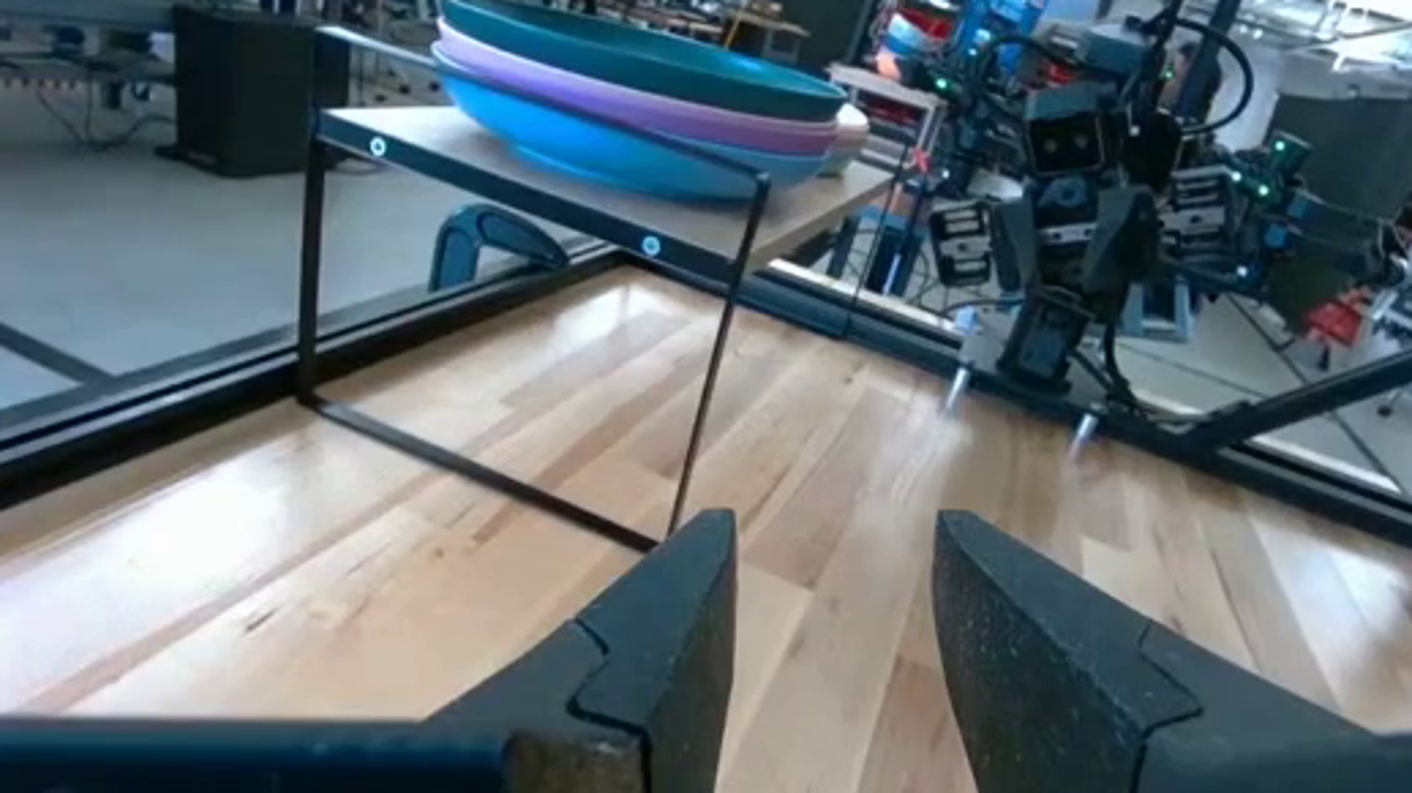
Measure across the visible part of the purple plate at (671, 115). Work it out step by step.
Physical span ≈ 17.3 cm
Opposite edges: (439, 46), (829, 147)
Span in the image = sqrt((829 - 439)^2 + (147 - 46)^2) = 403 px
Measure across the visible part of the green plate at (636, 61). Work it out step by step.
Physical span ≈ 17.5 cm
Opposite edges: (442, 11), (842, 107)
Span in the image = sqrt((842 - 442)^2 + (107 - 11)^2) = 411 px
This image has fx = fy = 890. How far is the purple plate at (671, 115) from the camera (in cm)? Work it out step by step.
Distance from the camera = focal length * physical span / span in the image = 890 * 17.3 / 403 = 38.2 cm
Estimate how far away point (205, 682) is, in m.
0.278
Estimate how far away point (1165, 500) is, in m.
0.638
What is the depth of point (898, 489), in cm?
53.7
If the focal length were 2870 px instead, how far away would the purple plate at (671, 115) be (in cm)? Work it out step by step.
Distance from the camera = focal length * physical span / span in the image = 2870 * 17.3 / 403 = 123.2 cm
